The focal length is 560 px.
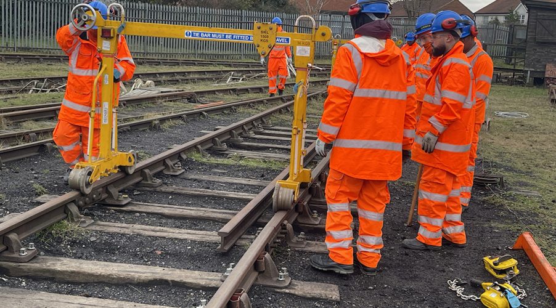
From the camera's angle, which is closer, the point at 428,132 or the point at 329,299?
the point at 329,299

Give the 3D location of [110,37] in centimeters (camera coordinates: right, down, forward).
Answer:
(-160, -112, 537)

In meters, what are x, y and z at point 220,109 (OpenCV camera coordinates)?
(-1.25, -0.97, 12.16)

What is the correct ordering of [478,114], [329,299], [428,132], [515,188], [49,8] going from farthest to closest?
[49,8] > [515,188] > [478,114] > [428,132] > [329,299]

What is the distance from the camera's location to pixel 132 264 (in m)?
4.15

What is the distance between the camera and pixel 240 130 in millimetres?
9703

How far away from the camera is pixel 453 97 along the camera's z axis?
190 inches

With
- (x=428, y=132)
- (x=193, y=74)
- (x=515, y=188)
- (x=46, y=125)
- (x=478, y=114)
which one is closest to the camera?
(x=428, y=132)

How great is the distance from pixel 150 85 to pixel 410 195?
10016 mm

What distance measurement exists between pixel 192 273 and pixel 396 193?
3.67m

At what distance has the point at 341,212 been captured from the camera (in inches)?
171

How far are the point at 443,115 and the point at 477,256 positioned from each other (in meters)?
1.31

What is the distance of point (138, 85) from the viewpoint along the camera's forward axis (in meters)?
15.0

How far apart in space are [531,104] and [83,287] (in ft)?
57.7

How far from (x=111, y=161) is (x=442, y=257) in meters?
3.32

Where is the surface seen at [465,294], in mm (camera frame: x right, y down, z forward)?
(1407, 1055, 4219)

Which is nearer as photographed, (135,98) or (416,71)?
(416,71)

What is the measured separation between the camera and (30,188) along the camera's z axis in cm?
591

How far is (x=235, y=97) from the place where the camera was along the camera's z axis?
593 inches

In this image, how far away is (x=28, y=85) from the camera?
13.4 m

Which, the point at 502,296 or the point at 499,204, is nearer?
the point at 502,296

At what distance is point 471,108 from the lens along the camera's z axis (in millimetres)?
5125

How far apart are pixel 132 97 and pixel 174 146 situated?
4570mm
